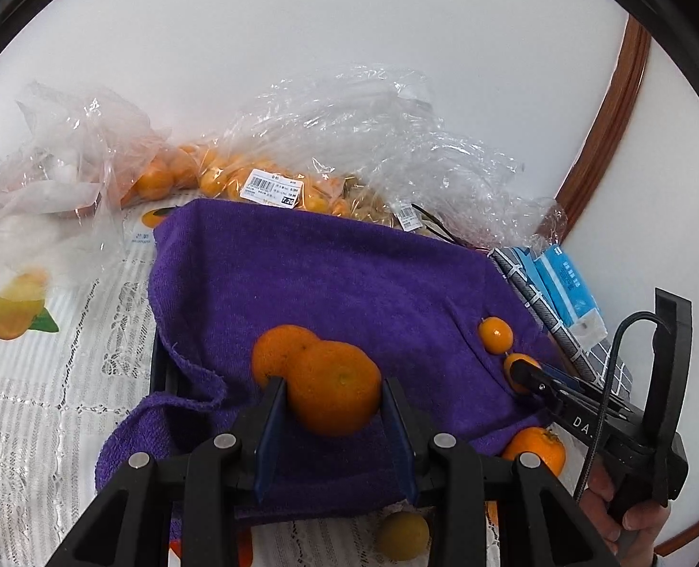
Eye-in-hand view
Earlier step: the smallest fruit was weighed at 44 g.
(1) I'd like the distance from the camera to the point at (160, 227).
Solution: ~0.187 meters
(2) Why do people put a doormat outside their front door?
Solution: So that people can wipe dirt off their shoes before coming in.
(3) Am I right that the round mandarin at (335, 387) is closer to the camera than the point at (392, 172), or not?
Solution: yes
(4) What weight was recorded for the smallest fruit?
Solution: 44 g.
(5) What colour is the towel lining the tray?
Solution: Purple.
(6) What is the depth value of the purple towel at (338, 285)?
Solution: ~0.235 meters
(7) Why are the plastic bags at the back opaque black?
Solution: They're clear, not black.
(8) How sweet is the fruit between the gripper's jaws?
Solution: I can't tell how sweet it is from a photo.
